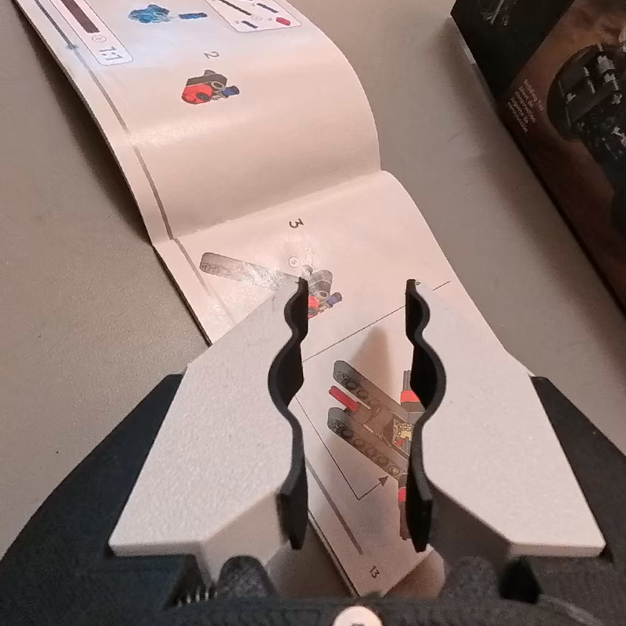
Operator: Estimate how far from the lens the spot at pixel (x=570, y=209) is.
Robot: Around 21.5 cm.
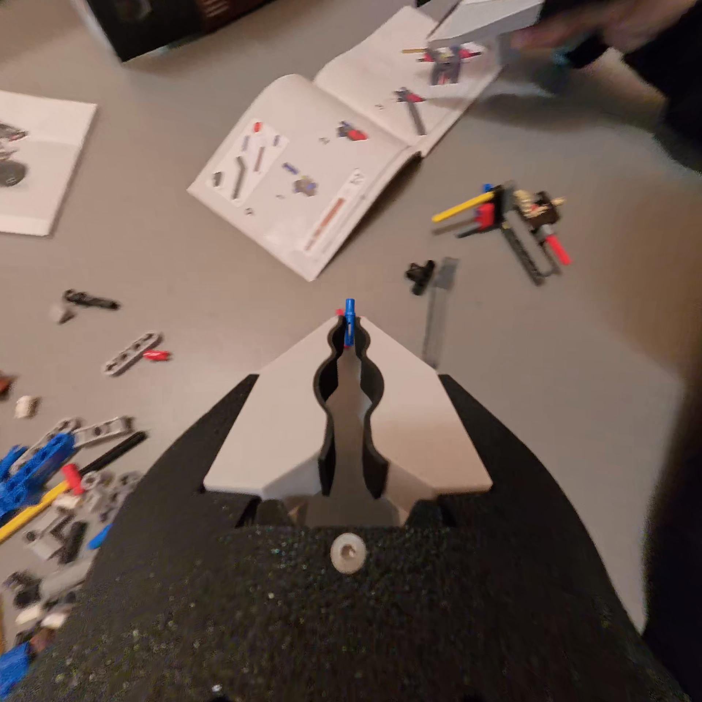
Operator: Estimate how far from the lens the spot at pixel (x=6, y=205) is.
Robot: Around 17.5 cm.
